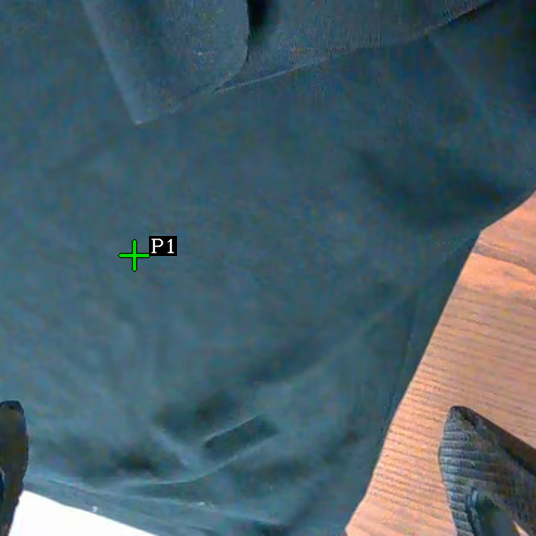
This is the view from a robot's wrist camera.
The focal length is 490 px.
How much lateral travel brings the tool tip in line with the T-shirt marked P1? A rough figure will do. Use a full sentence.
The left-right offset of the T-shirt marked P1 with respect to the end effector is 5cm left.
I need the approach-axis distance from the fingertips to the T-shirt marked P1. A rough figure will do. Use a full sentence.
Only counting the approach direction, the T-shirt marked P1 is forward of the fingertip plane by 15cm.
